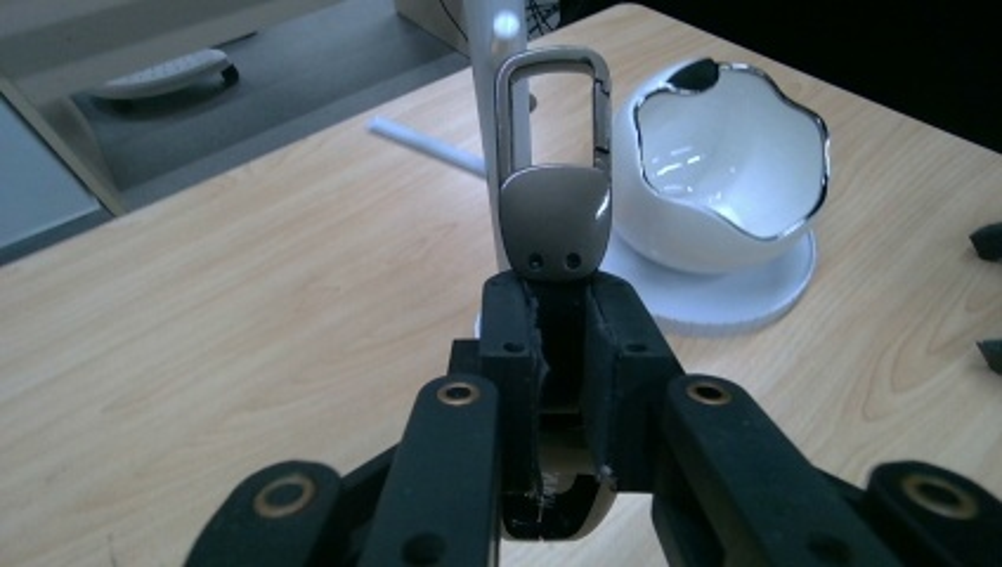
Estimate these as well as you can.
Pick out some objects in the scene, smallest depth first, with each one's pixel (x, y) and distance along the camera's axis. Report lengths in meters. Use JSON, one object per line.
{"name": "white round saucer", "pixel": [681, 303], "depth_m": 0.317}
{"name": "white ceramic bowl", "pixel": [717, 171], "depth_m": 0.353}

